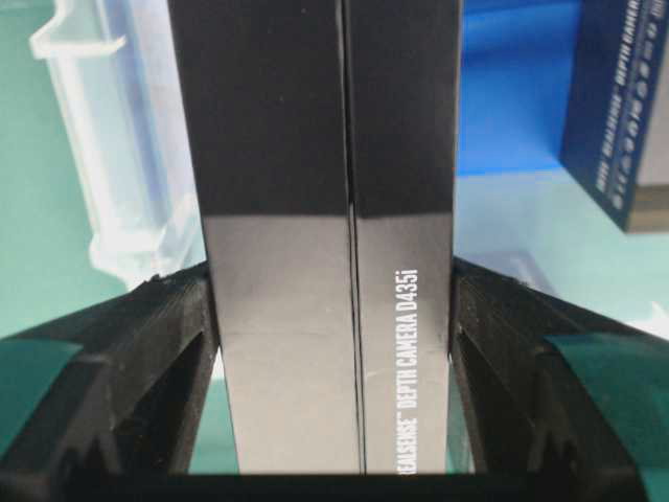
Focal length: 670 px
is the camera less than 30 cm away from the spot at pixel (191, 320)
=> Yep
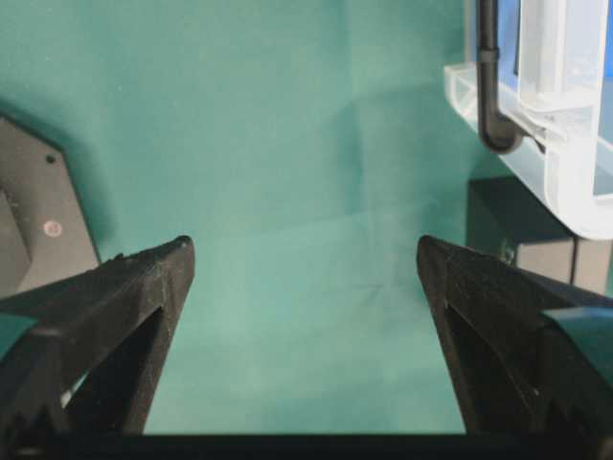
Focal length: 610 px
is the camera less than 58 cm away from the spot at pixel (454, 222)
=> Yep
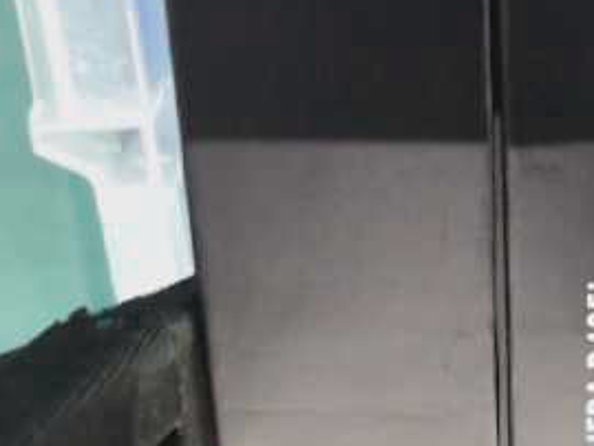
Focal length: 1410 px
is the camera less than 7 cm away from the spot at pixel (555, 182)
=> Nope
